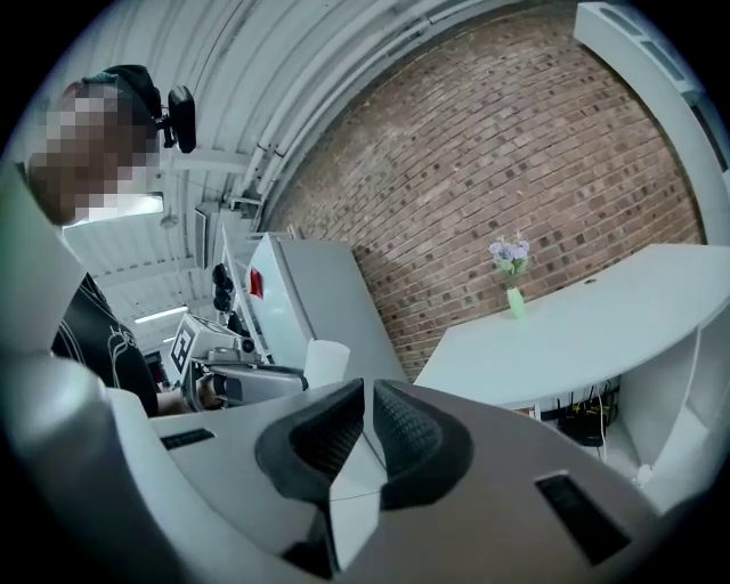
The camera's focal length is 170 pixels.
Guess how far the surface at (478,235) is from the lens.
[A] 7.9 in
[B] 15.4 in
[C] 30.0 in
C
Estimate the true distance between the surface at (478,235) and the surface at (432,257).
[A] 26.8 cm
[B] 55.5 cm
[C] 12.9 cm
A
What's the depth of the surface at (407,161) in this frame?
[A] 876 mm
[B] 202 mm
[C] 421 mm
A
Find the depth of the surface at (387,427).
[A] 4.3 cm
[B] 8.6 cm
B
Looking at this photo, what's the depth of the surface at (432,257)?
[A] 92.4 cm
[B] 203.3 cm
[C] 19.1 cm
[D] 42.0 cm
A
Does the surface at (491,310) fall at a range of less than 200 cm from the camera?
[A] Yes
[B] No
A
